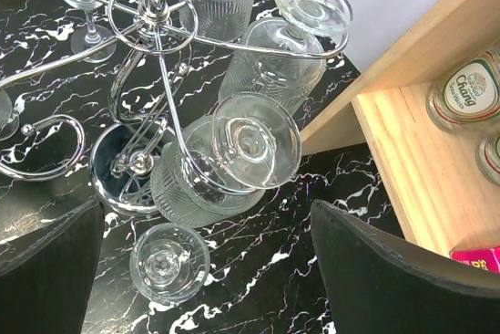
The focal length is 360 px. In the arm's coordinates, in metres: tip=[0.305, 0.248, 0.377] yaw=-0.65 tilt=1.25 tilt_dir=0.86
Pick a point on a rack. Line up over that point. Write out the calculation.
Rack: pixel (446, 207)
Going straight down, the gripper lands at: (167, 265)
Gap right in the image ≈ 0.267 m
Gap up in the image ≈ 0.050 m
Image right, in the arm's axes = (cos(yaw), sin(yaw)) = (cos(-0.65), sin(-0.65)) = (0.796, -0.605)
Image up, in the arm's axes = (-sin(yaw), cos(yaw)) = (0.605, 0.796)
Move = gap right × image right + gap up × image up = 0.267 × (0.796, -0.605) + 0.050 × (0.605, 0.796) = (0.243, -0.122) m
Goal = tip + move = (0.305, 0.248) + (0.243, -0.122) = (0.548, 0.126) m
Distance to move = √(0.243² + (-0.122)²) = 0.272 m
Lined up to begin with (within 0.02 m)? 0.272 ≥ 0.02, so no
